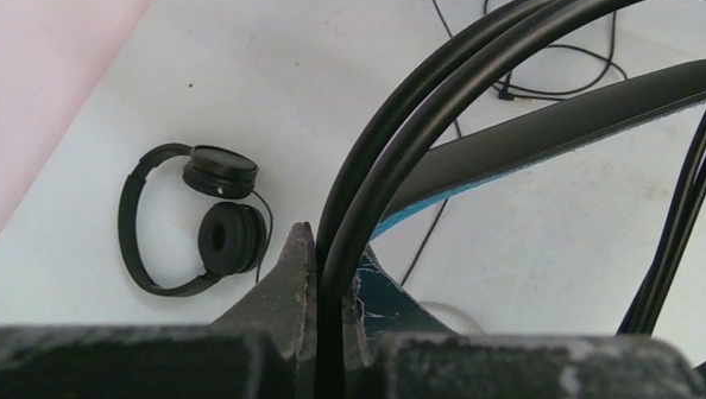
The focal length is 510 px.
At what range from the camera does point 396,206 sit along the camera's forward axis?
109mm

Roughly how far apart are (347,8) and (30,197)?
45.3cm

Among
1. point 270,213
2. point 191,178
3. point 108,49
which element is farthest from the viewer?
point 108,49

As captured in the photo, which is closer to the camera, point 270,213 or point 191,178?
point 191,178

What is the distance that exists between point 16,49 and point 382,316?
61.8 cm

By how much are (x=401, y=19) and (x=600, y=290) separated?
0.307 meters

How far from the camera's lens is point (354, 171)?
10.8 centimetres

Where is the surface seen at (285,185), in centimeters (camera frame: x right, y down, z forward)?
(-6.7, -1.4, 50.7)

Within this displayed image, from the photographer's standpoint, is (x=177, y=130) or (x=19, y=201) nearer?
(x=177, y=130)

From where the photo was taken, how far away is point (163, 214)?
54.9cm

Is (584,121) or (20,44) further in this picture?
(20,44)

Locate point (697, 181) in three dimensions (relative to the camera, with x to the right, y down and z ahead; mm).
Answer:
(103, -6, 154)

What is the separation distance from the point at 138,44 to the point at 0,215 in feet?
0.899

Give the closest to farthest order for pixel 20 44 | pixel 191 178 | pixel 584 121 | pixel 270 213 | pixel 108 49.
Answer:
pixel 584 121
pixel 191 178
pixel 270 213
pixel 20 44
pixel 108 49

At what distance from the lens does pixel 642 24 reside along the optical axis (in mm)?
426

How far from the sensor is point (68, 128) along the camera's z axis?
2.065ft

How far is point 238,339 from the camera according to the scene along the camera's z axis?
0.035 m

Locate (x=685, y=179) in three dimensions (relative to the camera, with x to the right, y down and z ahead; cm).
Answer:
(10.1, -0.6, 15.6)

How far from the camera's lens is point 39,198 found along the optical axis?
2.024 feet

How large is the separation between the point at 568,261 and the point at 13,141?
2.010 feet

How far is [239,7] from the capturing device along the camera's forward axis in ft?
1.901

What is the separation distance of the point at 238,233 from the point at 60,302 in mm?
266

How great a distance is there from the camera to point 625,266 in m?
0.393
